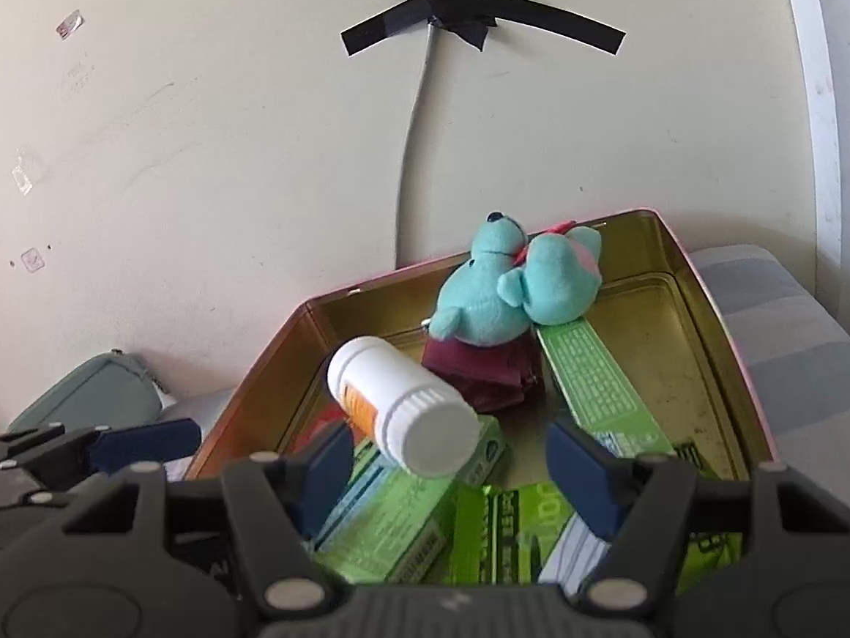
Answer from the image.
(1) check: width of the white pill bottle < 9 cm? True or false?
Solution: true
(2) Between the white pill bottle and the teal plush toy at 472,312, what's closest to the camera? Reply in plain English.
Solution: Comparing the white pill bottle with the teal plush toy at 472,312, the nearer to the camera is the white pill bottle.
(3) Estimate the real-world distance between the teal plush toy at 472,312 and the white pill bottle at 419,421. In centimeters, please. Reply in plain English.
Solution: A straight line from the teal plush toy at 472,312 to the white pill bottle at 419,421 would be 8.7 cm long.
